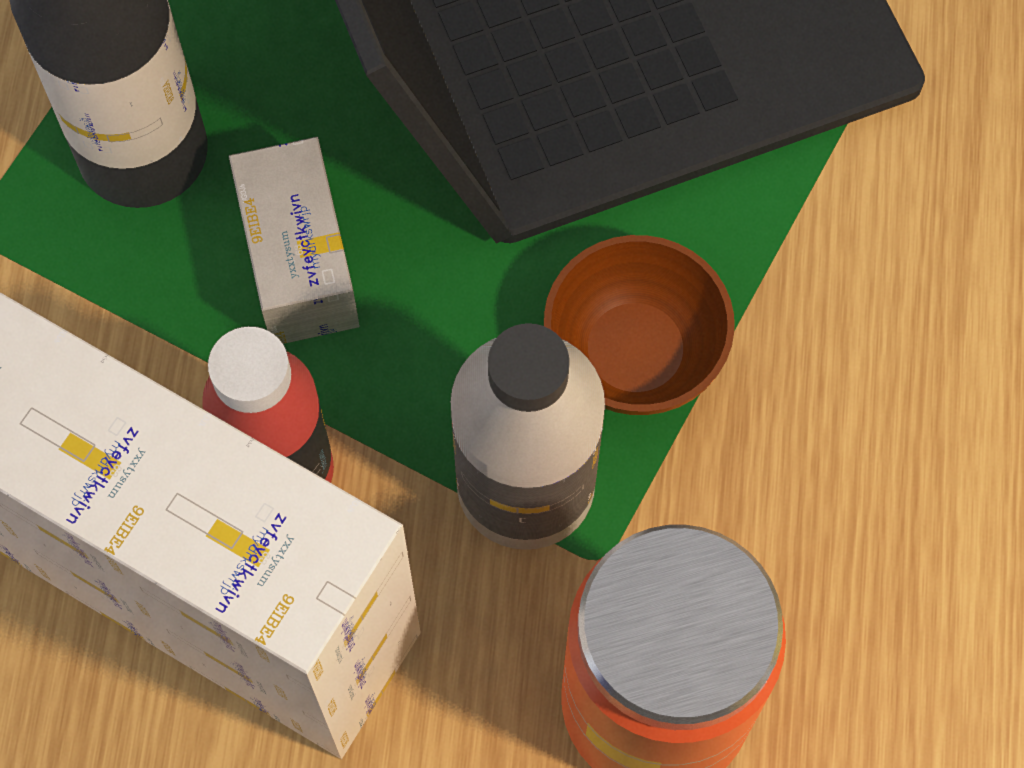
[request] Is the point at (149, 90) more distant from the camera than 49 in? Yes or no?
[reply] no
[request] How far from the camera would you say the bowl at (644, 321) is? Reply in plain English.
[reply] Around 36.5 in.
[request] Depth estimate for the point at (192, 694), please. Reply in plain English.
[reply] The point at (192, 694) sits about 34.4 in away.
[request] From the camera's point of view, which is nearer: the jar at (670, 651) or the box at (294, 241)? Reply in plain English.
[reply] The jar sits closer.
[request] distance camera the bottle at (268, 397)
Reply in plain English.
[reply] That's 31.1 in.
